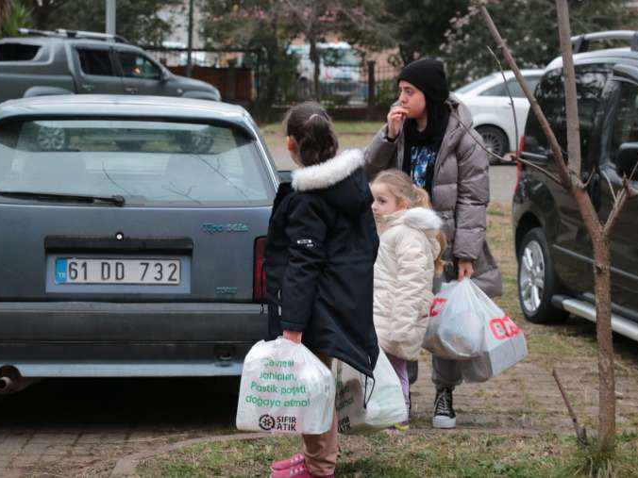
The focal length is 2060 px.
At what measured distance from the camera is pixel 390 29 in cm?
6176

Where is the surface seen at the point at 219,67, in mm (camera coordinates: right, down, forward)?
(-3099, -5347, 64268)

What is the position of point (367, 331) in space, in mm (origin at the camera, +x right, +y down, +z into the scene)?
(181, 345, 7693)

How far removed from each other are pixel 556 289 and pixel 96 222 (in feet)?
18.9

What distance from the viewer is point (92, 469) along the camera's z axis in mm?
8761

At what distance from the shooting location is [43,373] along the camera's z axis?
9416mm

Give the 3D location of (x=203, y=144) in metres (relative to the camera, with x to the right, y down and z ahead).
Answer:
(-0.57, -0.47, 10.24)

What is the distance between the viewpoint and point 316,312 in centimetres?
752

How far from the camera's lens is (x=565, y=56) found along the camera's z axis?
23.9 feet

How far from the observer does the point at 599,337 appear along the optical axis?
7406mm

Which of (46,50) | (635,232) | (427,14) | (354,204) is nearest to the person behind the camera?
(354,204)

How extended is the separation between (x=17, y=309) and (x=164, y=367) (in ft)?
2.39

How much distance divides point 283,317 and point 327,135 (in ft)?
2.34

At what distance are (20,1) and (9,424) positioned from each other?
49.7m

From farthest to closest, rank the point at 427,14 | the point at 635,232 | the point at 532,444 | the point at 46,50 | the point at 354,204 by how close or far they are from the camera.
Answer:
the point at 427,14
the point at 46,50
the point at 635,232
the point at 532,444
the point at 354,204

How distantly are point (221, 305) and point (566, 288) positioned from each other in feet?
17.9

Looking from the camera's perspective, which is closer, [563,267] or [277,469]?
[277,469]

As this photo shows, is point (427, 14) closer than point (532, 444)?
No

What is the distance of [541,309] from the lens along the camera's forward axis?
14942 mm

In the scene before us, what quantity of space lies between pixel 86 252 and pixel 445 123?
5.93ft

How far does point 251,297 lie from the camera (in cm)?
964

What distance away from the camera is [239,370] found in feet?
31.5

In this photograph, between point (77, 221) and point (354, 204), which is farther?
point (77, 221)
